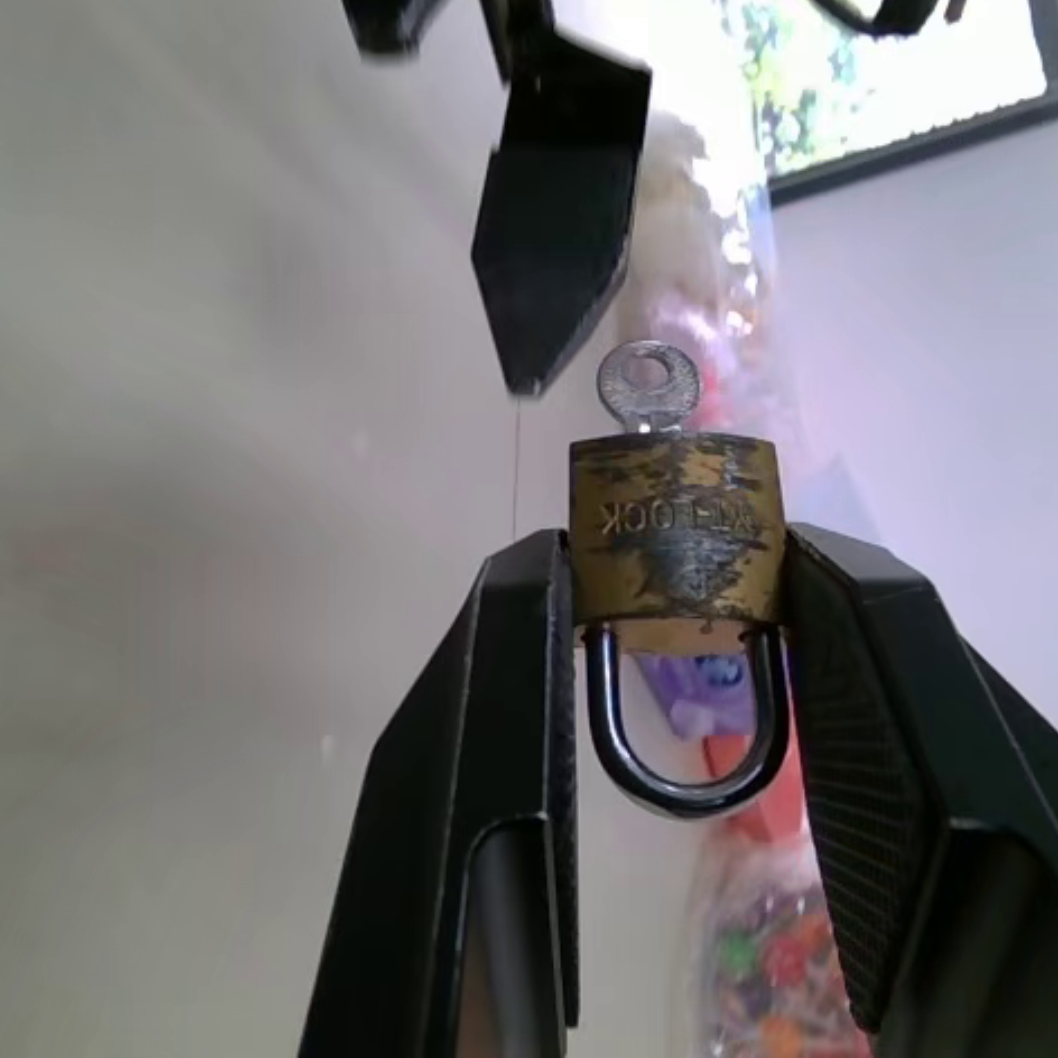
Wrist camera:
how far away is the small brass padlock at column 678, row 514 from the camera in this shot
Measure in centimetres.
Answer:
9.5
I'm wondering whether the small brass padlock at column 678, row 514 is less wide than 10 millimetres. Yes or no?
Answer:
no
